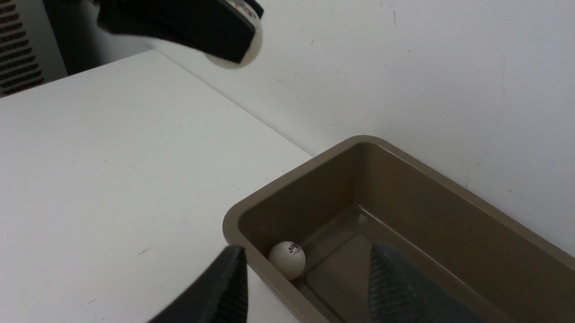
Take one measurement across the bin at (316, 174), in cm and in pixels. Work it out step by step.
Actual span ≈ 29.1 cm
Edges: (223, 230), (527, 228)
Apparent span = √((527 - 223)² + (230 - 228)²) = 304 px
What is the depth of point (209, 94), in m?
0.695
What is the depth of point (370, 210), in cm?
51.9
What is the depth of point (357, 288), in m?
0.441
